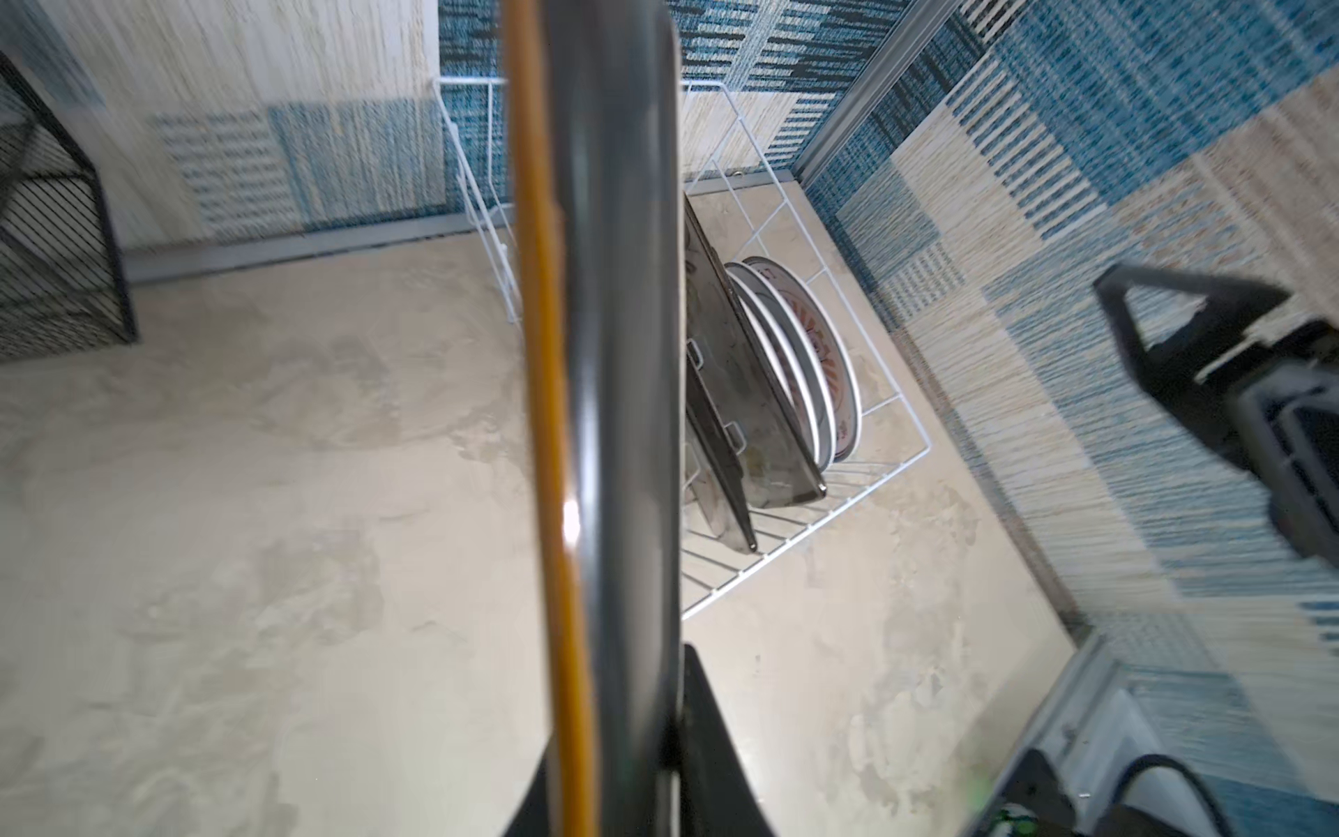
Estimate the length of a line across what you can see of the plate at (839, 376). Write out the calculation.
True span ≈ 15.2 cm
Edge pixels: (776, 262), (857, 443)
Apparent span = √((857 − 776)² + (443 − 262)²) = 198 px
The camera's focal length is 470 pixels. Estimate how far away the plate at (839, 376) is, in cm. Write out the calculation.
Depth = focal length × true span ÷ apparent span = 470 × 15.2 ÷ 198 = 36.1 cm
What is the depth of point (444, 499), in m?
0.387
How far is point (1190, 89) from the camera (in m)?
0.435
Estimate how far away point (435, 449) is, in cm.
39.8
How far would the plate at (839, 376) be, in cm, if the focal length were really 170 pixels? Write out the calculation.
Depth = focal length × true span ÷ apparent span = 170 × 15.2 ÷ 198 = 13.1 cm
